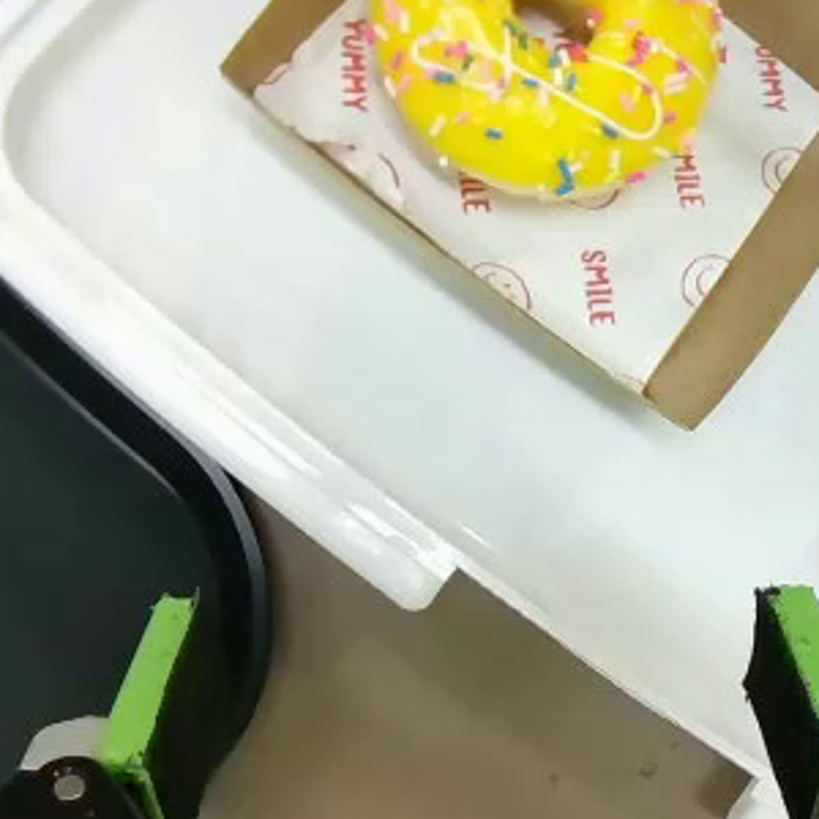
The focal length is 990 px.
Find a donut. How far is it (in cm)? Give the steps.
Pixel: (544, 118)
Opposite edges: (372, 30), (719, 30)
Span in the image = 719 - 372 = 347 px
Physical span ≈ 8.6 cm
Depth = focal length × physical span / span in the image = 990 × 8.6 / 347 = 24.5 cm
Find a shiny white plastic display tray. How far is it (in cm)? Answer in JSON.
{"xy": [260, 301], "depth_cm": 23.6}
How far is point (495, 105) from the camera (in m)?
0.226
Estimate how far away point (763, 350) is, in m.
0.262
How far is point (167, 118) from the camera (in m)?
0.234
